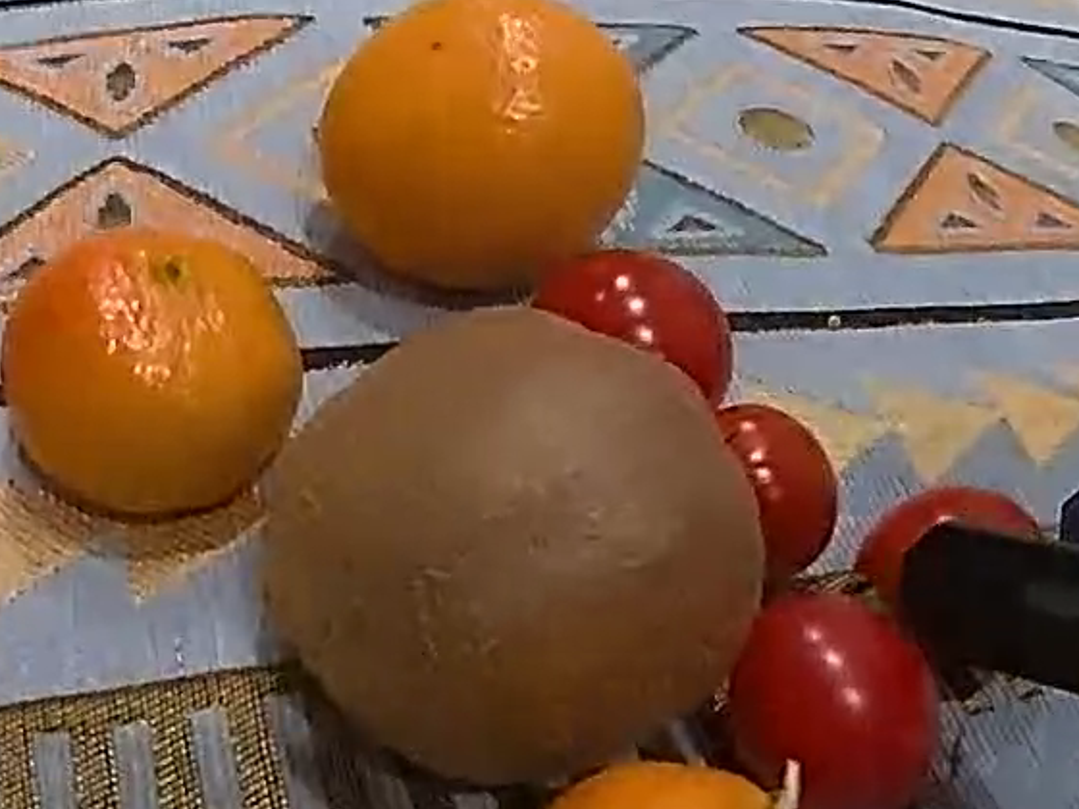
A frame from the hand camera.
1. Find the true width of the brown kiwi at <517, 571>. Report lengths in inches.
2 inches
